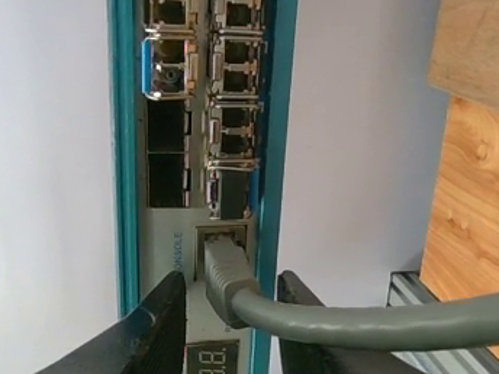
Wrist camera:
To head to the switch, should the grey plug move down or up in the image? Up
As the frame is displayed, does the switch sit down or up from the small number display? Up
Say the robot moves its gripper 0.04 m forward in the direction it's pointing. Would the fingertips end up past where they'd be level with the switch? Yes
